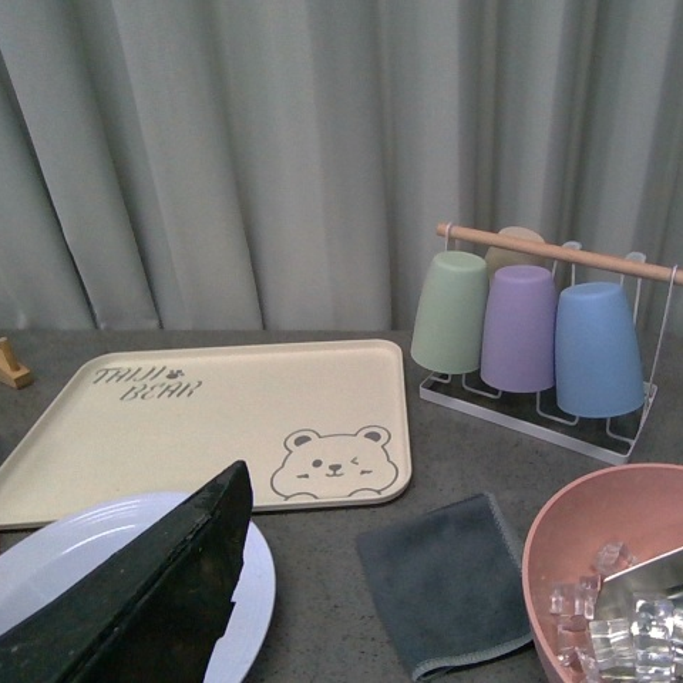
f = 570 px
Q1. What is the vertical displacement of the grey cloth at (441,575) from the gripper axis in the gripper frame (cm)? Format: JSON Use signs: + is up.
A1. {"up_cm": -29.1}

